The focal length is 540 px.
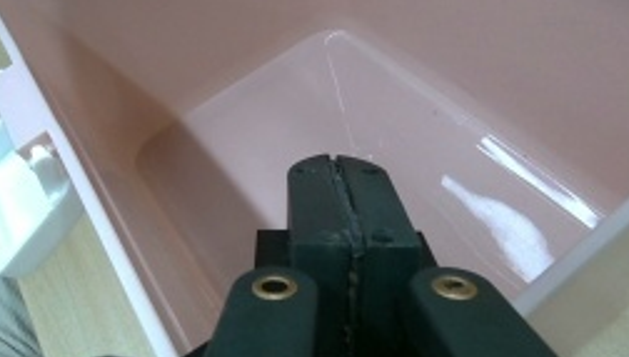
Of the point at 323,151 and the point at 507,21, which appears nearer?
the point at 507,21

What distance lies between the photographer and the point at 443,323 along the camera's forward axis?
6.5cm

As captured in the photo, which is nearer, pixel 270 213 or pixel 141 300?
pixel 141 300

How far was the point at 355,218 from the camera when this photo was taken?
8.6 cm

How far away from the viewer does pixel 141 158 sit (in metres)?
0.281

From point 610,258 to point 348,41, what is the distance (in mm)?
240

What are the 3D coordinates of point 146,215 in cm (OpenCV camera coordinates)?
(-8.0, 1.8, 25.3)

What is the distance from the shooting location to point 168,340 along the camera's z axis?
7.1cm

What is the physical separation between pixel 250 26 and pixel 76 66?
93 mm

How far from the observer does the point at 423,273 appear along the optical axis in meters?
0.074

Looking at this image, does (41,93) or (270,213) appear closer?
(41,93)

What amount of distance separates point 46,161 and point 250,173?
147 mm

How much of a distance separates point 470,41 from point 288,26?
4.29 inches

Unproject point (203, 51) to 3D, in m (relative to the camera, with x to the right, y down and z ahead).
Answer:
(-0.058, -0.066, 0.276)

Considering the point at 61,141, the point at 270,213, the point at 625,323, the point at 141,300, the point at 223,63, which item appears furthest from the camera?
the point at 223,63

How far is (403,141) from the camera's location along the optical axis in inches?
10.16

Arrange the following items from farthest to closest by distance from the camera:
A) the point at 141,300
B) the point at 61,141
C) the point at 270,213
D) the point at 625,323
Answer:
the point at 270,213 → the point at 625,323 → the point at 61,141 → the point at 141,300

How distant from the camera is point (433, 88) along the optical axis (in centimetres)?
27.1

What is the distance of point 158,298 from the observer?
8.2cm

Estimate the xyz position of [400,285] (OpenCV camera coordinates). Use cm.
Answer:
(1.2, 1.6, 8.0)

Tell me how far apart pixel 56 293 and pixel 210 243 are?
0.076 m

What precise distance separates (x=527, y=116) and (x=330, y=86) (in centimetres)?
10.2

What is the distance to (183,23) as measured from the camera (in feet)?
0.849
